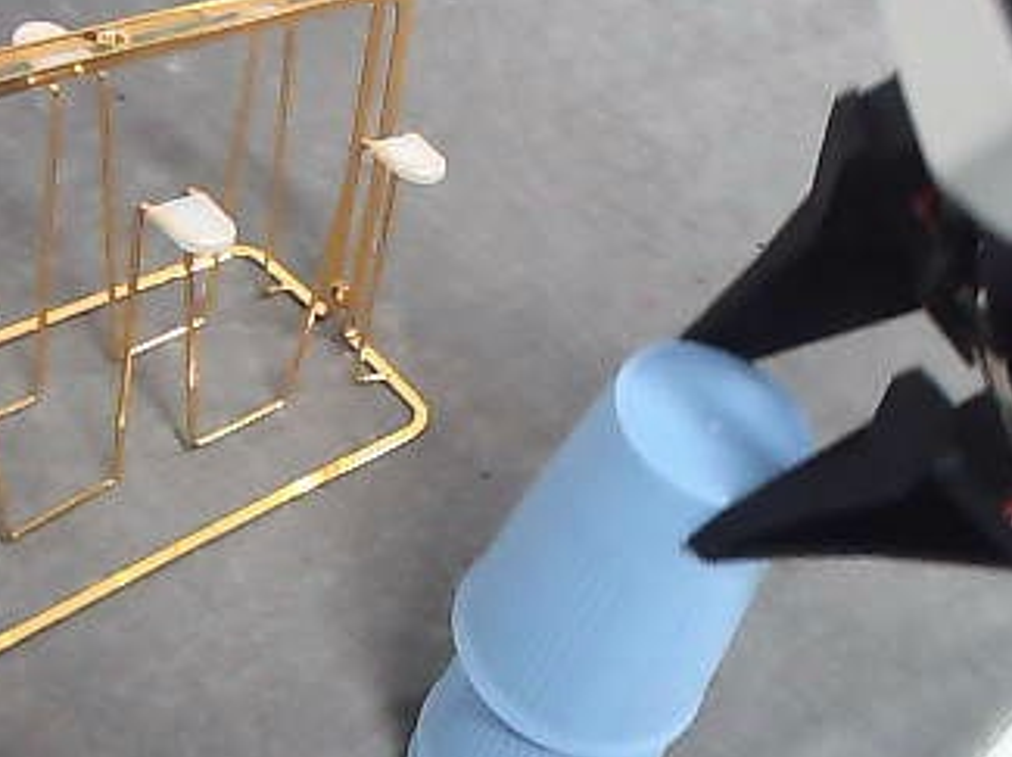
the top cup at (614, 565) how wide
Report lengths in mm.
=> 66 mm
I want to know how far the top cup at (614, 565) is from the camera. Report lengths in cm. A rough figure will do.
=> 36 cm
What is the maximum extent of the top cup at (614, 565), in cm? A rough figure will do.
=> 13 cm
